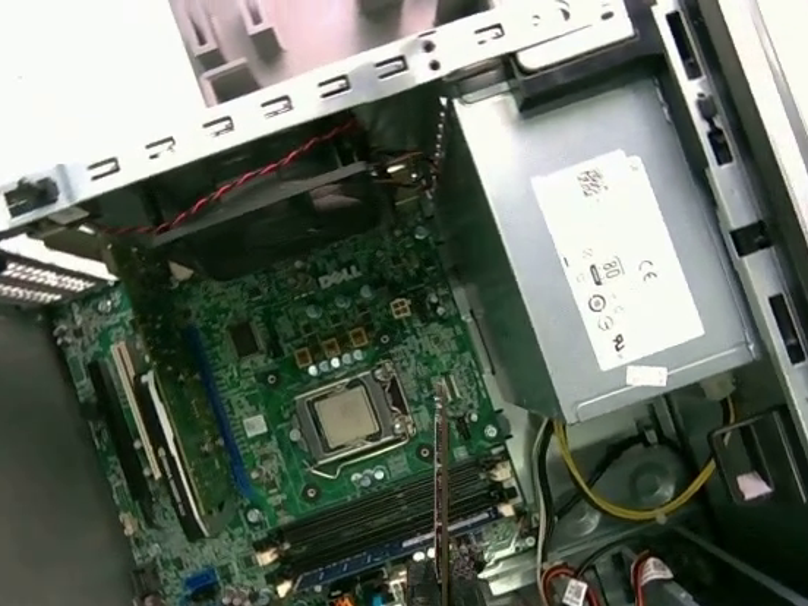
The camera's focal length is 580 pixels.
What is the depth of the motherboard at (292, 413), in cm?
36.3
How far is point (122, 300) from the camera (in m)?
0.364
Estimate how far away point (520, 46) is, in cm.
21.0
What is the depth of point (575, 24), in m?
0.210
